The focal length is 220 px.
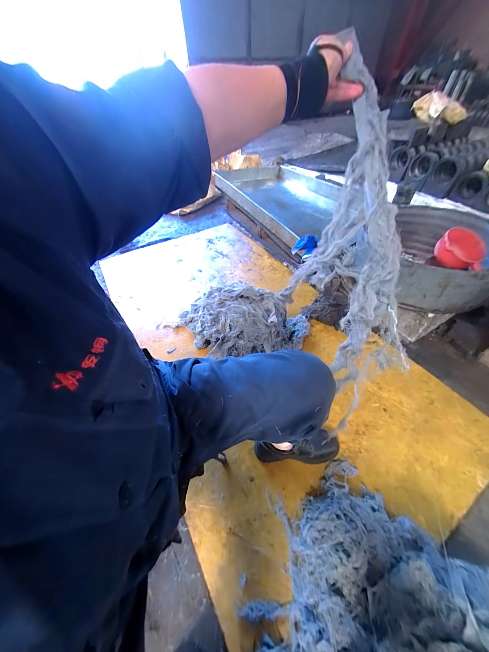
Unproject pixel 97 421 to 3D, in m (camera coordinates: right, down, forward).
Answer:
(-0.138, 0.090, 0.210)

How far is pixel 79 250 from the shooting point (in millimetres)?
191

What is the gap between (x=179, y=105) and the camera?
8.59 inches

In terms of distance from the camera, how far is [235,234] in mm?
1713

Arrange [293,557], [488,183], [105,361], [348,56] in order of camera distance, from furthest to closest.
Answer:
[488,183] > [293,557] > [348,56] > [105,361]

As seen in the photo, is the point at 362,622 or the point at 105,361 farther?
the point at 362,622

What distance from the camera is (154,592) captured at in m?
0.551

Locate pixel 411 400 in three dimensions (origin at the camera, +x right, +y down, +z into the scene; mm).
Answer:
(621, 276, 831)

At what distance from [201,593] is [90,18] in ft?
4.038

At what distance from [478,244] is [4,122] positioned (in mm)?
1394

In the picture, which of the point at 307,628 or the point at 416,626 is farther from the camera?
the point at 307,628

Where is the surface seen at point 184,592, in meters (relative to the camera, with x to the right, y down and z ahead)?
(-0.148, 0.657, 0.551)

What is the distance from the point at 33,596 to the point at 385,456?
2.890 ft

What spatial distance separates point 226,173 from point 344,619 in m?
2.675

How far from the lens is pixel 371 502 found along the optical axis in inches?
24.61

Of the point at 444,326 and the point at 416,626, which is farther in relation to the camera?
the point at 444,326

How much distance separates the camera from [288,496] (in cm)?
66.9

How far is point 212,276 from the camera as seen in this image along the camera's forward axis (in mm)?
1383

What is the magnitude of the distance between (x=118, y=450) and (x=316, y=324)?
3.338 feet

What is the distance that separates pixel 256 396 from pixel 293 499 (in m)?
0.490

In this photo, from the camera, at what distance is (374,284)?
38.7 cm

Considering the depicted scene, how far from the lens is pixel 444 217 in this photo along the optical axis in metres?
1.072

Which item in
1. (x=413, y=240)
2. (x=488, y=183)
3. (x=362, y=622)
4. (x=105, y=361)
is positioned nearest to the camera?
(x=105, y=361)
